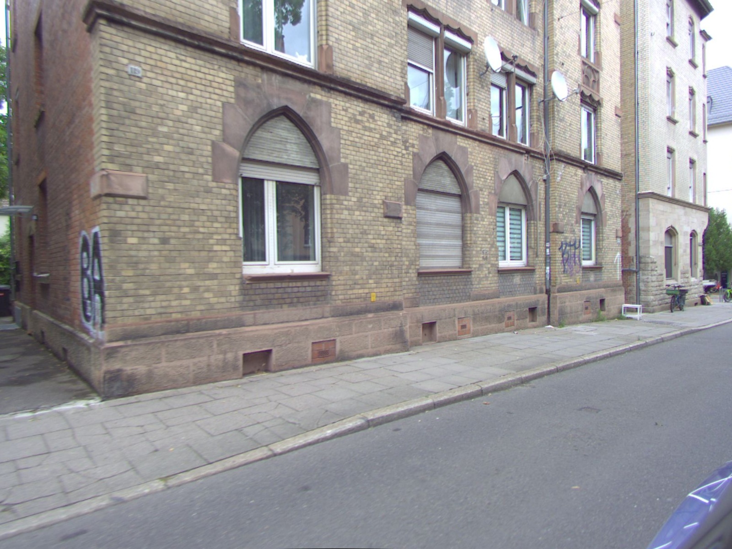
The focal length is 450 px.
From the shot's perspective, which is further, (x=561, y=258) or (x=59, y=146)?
(x=561, y=258)

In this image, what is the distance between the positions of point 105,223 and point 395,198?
5.09 meters

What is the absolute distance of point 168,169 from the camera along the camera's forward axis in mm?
5686

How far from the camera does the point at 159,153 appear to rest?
18.4 feet

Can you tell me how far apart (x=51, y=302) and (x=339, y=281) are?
217 inches

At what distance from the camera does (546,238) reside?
1335cm

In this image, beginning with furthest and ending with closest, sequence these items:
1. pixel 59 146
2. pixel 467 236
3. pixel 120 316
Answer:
pixel 467 236 → pixel 59 146 → pixel 120 316

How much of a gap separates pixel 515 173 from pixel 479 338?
15.3 ft

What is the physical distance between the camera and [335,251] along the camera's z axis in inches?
300

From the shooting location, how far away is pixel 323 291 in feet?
24.4

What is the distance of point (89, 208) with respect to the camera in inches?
225

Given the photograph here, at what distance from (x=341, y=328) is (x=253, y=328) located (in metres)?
1.67

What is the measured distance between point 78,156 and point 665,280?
21443mm

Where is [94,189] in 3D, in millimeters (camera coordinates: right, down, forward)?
(-3284, -995, 5297)

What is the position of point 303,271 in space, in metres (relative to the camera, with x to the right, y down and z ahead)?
(-1.02, -0.04, 7.27)

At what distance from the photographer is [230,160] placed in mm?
6303

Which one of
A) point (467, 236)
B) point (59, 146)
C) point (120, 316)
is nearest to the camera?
point (120, 316)

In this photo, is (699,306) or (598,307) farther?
(699,306)

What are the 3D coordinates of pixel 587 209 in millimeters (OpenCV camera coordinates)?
(7093, -2019, 15052)

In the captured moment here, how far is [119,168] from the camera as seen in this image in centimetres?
528

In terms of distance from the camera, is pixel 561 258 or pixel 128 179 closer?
pixel 128 179

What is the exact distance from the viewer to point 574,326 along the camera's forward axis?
13027 millimetres

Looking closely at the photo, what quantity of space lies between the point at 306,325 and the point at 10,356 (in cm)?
561
